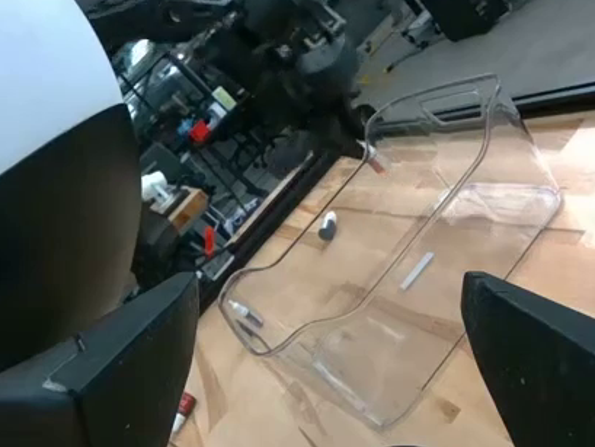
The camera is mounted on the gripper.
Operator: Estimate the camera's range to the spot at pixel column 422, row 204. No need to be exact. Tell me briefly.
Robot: Around 0.50 meters.
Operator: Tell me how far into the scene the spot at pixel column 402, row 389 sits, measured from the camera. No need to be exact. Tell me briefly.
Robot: 0.34 meters or so.
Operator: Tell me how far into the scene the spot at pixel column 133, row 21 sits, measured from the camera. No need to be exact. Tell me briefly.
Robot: Around 0.49 meters.
